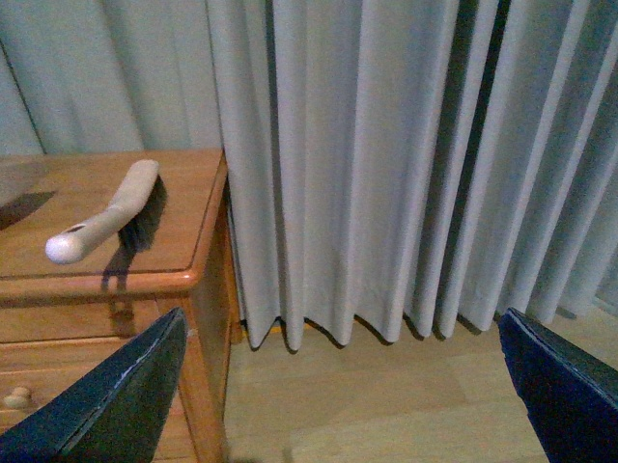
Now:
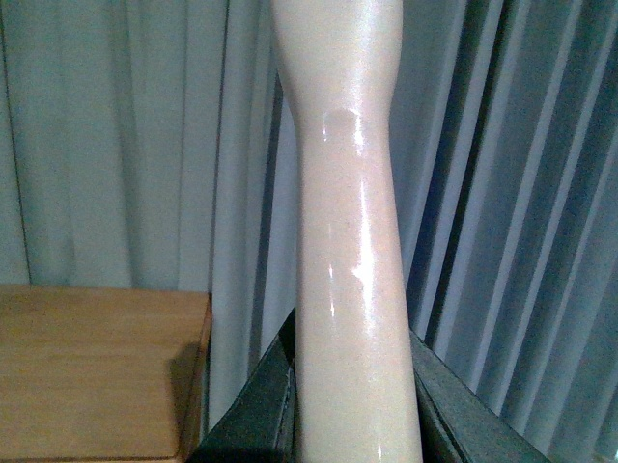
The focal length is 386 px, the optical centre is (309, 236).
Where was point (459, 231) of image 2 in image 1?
[499, 42]
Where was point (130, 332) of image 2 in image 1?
hidden
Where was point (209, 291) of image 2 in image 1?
[222, 145]
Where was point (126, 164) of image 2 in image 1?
[106, 2]
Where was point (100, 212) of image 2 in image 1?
[93, 65]
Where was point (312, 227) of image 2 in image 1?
out of view
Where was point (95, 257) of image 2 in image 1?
[100, 118]
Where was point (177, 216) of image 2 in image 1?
[175, 62]
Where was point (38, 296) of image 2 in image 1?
[53, 163]
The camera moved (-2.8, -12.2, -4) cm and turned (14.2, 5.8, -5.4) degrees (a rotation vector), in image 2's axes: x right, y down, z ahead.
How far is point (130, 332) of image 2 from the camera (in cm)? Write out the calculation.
In image 1: hidden, so can't triangulate
Depth by eye ≈ 62.7 cm
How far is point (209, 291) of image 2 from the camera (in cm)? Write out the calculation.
In image 1: (222, 145)
Lens distortion: small
Corrected for the turn = (222, 145) rotated by (-14.2, -5.8, 5.4) degrees = (188, 232)
Disparity in y = 232 − 291 = -59 px
Pixels from centre = 232 − 236 = -4 px
Depth = (focal length × move down − pixels from centre × move ahead) ÷ disparity = (386 × (-12.2) − (-4) × (-4)) ÷ (-59) = (-4709.2 − 16) ÷ (-59) = -4725.2 ÷ (-59) = 80.1 cm
